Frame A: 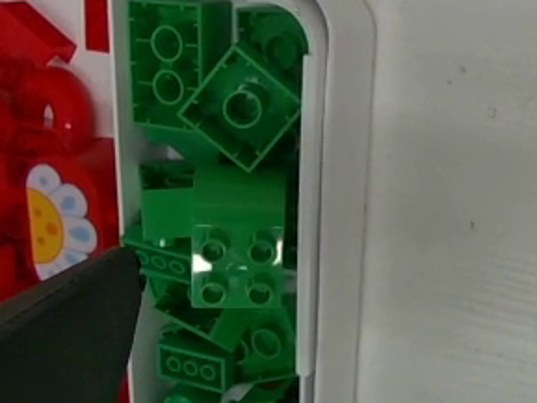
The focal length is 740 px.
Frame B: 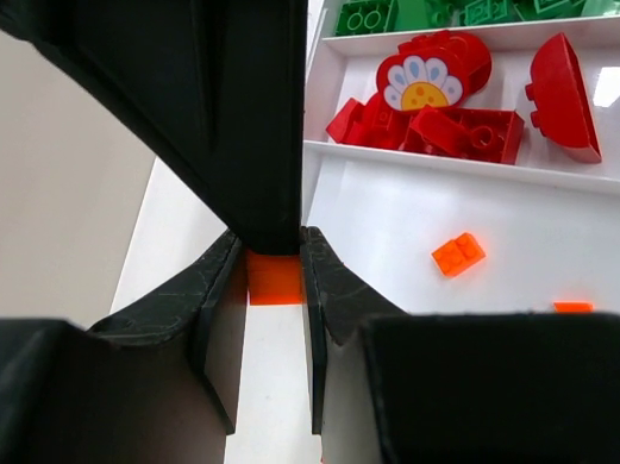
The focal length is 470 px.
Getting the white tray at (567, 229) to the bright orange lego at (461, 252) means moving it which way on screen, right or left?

Left.

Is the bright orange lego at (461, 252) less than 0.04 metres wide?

Yes.

